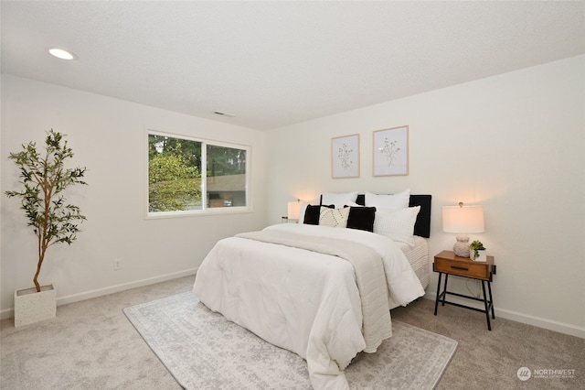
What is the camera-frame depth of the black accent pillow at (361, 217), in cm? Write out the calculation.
Opposite edges: (347, 219), (374, 219)
Real size across the line of sight ≈ 30.6 cm
Size in the image = 374 - 347 = 27 px
Focal length ≈ 270 px
Depth = focal length × real size / size in the image = 270 × 30.6 / 27 = 306.0 cm
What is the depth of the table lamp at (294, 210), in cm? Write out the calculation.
Opposite edges: (295, 200), (295, 220)
Real size across the line of sight ≈ 31.6 cm
Size in the image = 220 - 200 = 20 px
Depth = focal length × real size / size in the image = 270 × 31.6 / 20 = 426.6 cm
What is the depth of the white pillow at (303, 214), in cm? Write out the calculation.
Opposite edges: (305, 202), (300, 223)
Real size across the line of sight ≈ 32.8 cm
Size in the image = √((305 - 300)² + (223 - 202)²) = 22 px
Depth = focal length × real size / size in the image = 270 × 32.8 / 22 = 402.5 cm
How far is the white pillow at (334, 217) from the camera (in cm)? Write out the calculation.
Opposite edges: (319, 217), (348, 217)
Real size across the line of sight ≈ 35.1 cm
Size in the image = 348 - 319 = 29 px
Depth = focal length × real size / size in the image = 270 × 35.1 / 29 = 326.8 cm
